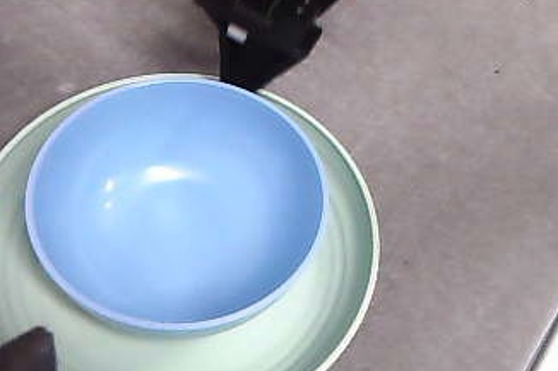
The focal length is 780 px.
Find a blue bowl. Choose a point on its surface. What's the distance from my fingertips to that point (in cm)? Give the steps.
Where the fingertips would meet: pixel (347, 344), depth ≈ 12.3 cm
Blue bowl: pixel (175, 199), depth ≈ 42.4 cm
Ahead = object depth − fingertip depth = 42.4 − 12.3 = 30.1 cm
Right of the fingertips ≈ -9.1 cm
Down from the fingertips ≈ -0.7 cm
Straight-line distance = √(ahead² + right² + down²) = √(30.1² + (-9.1)² + (-0.7)²) = 31.5 cm
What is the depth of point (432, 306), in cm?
41.8
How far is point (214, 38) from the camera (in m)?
0.495
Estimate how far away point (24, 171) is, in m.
0.409
